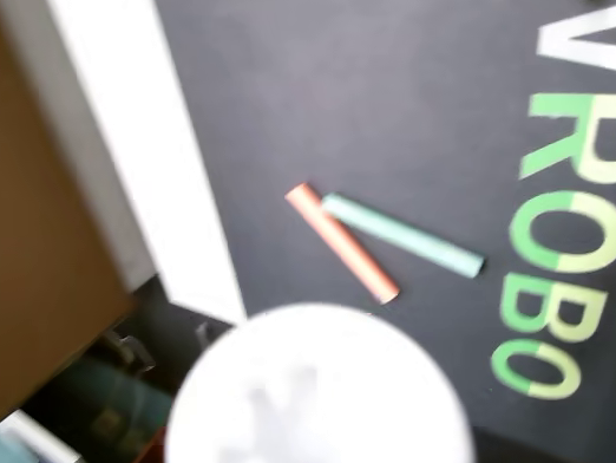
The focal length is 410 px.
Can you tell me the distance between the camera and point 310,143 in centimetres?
20.0

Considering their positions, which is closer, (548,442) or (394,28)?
(394,28)

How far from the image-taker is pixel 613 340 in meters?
0.182

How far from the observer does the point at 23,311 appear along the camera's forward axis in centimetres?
31.9

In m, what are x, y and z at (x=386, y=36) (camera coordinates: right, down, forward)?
(0.030, -0.075, 0.157)

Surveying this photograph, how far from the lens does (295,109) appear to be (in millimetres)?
194

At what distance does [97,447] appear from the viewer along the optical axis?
5.804ft

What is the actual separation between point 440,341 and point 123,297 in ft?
1.010

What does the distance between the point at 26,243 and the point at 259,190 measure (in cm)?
20.8

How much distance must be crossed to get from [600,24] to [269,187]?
15.7 cm

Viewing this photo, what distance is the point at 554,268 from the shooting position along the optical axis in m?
0.178

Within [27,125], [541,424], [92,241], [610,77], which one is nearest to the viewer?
[610,77]

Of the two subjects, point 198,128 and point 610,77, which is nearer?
point 610,77

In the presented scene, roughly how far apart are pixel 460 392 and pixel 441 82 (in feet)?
0.591

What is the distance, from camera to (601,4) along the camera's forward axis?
0.404ft

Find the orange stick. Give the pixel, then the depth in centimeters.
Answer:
[342, 241], 21.4 centimeters

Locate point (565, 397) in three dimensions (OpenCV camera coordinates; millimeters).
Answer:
(130, 84, 210)

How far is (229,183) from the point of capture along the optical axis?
242 mm
